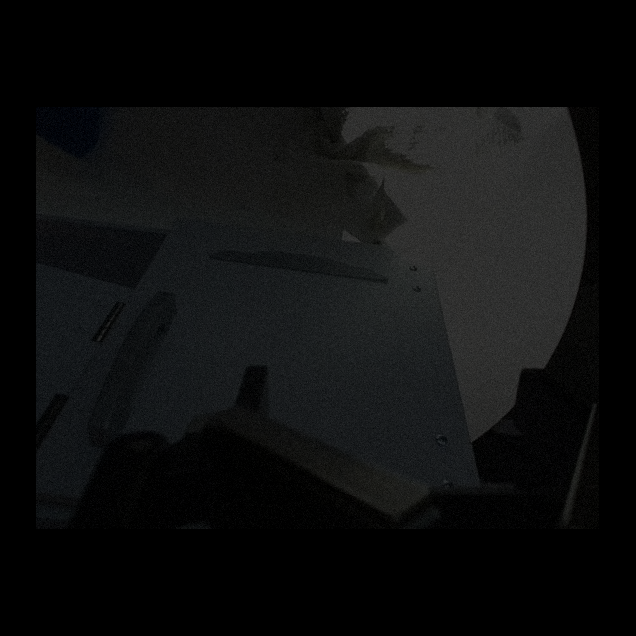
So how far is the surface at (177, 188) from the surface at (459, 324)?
375 mm
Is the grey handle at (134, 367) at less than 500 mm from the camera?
yes
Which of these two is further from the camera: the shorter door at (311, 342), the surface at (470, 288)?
the surface at (470, 288)
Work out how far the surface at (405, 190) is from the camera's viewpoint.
450 mm
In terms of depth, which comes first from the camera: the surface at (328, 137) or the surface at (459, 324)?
the surface at (328, 137)
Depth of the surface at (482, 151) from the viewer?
462 mm
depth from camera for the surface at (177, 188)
517 mm
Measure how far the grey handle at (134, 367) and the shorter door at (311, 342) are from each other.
128 mm
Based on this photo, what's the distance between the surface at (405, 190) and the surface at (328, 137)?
89 mm
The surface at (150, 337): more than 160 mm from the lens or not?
yes
